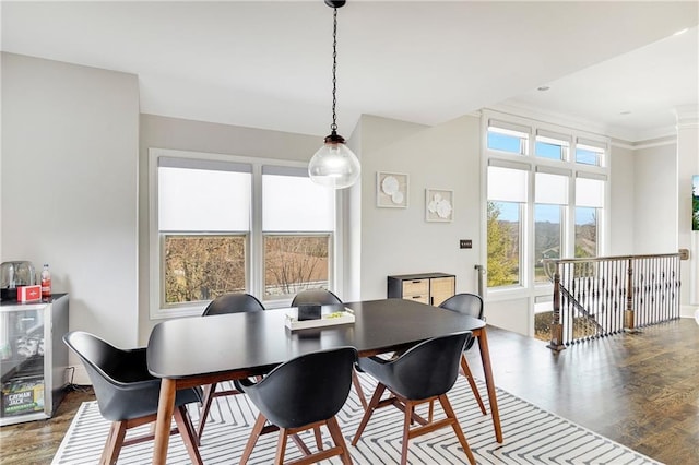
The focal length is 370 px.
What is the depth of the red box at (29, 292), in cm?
272.5
